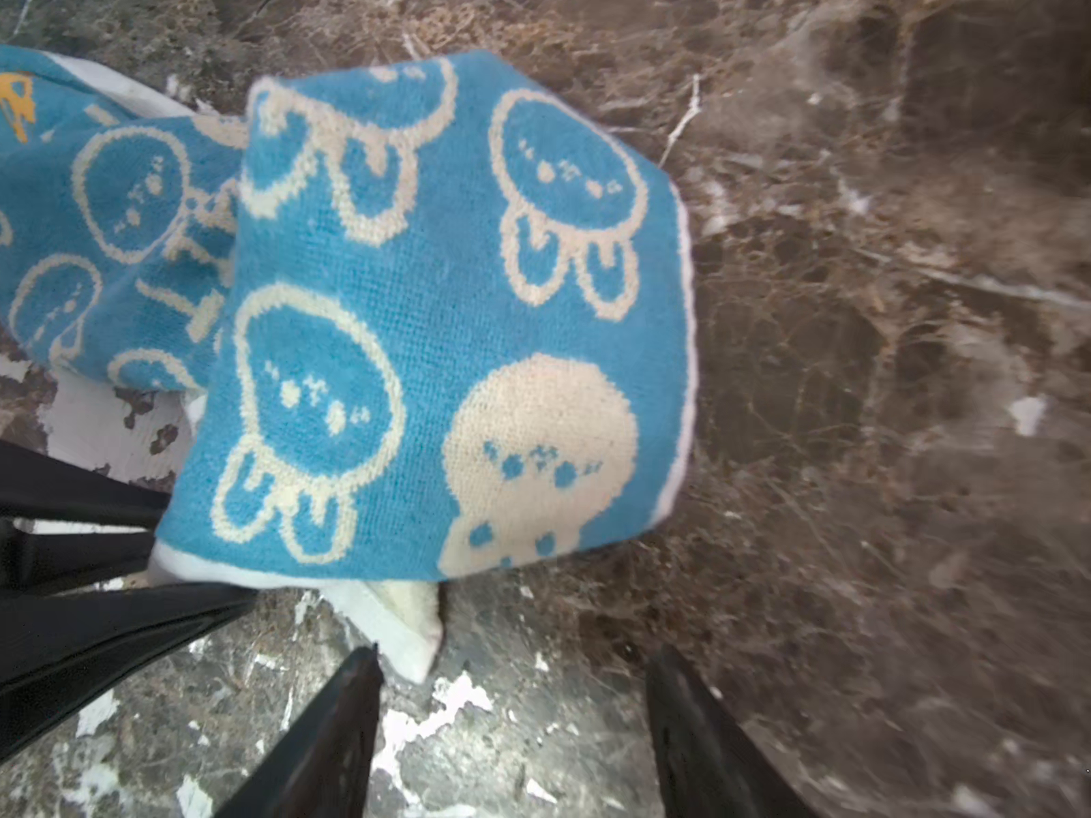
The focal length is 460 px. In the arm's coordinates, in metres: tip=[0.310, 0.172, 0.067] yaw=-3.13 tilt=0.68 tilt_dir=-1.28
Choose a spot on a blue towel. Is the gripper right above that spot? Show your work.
Blue towel: at (420, 296)
Going straight down, the gripper lands at: (544, 608)
Offset right in the image ≈ -0.016 m
Offset up in the image ≈ 0.073 m
Image right, in the arm's axes = (cos(yaw), sin(yaw)) = (cos(-3.13), sin(-3.13)) = (-1.000, -0.012)
Image up, in the arm's axes = (-sin(yaw), cos(yaw)) = (0.012, -1.000)
Move = offset right × image right + offset up × image up = -0.016 × (-1.000, -0.012) + 0.073 × (0.012, -1.000) = (0.017, -0.073) m
Target = tip + move = (0.310, 0.172) + (0.017, -0.073) = (0.327, 0.099) m
Distance to move = √(0.017² + (-0.073)²) = 0.075 m
Lined up (within 0.02 m)? 0.075 ≥ 0.02, so no
